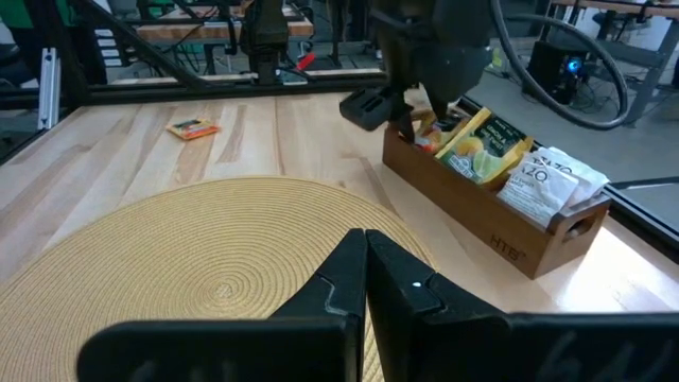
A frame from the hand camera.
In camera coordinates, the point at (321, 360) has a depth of 4 centimeters.
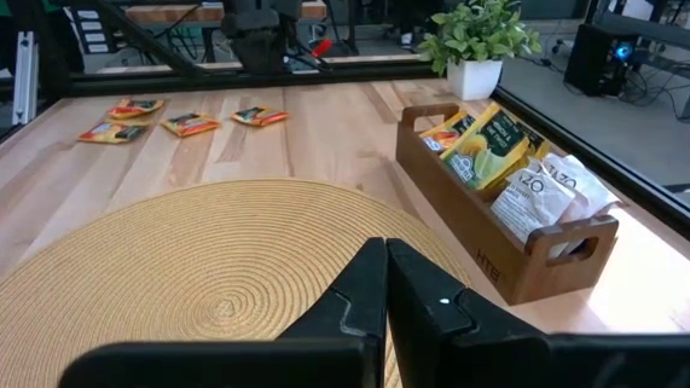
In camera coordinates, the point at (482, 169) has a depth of 33 centimeters.
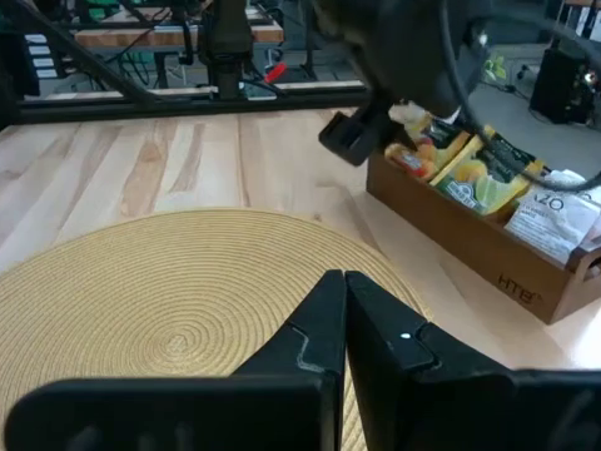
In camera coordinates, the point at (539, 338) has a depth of 28 centimeters.
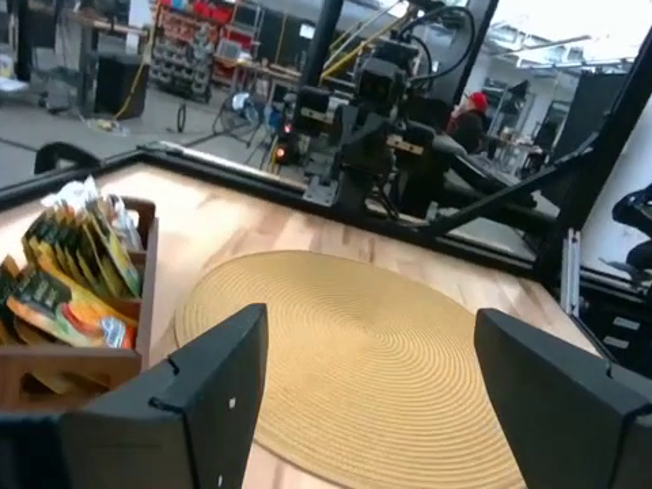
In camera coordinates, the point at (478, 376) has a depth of 33 centimeters.
